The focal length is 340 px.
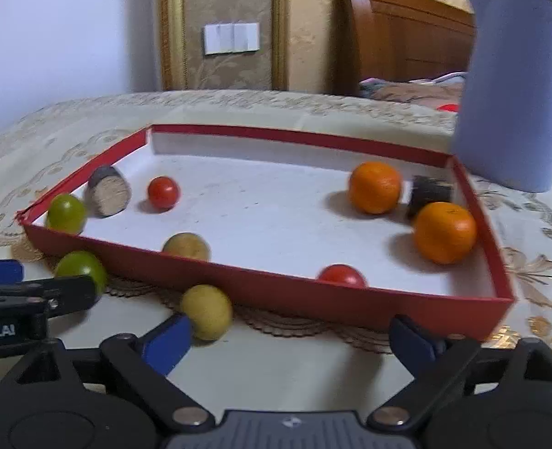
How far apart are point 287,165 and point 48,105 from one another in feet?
2.820

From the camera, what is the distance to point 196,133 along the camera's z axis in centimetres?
32.9

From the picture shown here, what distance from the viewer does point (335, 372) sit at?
148 mm

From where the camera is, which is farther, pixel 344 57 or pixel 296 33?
pixel 344 57

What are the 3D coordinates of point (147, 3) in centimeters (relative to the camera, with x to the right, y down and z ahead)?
(-37.9, -64.2, 79.3)

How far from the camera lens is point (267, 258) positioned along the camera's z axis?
0.215 m

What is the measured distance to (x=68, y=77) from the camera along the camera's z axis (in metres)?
0.779

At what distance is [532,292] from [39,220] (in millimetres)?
357

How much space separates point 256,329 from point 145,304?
0.066 m

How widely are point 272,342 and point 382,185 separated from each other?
139mm

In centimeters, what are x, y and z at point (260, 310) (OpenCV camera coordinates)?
(-0.9, 4.5, 17.7)

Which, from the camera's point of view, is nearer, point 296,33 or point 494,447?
point 494,447

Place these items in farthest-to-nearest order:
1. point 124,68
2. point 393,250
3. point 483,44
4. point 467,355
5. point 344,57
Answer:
point 344,57 > point 124,68 > point 483,44 > point 393,250 > point 467,355

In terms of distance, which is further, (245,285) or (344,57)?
(344,57)

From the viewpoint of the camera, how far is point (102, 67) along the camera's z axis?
32.44 inches

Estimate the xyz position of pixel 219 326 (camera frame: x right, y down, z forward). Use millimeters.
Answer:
(-27, 48, 154)

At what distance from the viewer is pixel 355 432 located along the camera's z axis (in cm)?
5.2

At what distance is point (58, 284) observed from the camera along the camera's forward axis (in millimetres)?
136

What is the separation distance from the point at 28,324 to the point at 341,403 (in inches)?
5.39

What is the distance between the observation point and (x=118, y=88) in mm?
881

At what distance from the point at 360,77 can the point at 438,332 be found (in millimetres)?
1093

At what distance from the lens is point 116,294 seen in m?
0.187

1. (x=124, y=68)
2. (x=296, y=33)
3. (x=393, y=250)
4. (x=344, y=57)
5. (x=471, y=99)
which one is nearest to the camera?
(x=393, y=250)
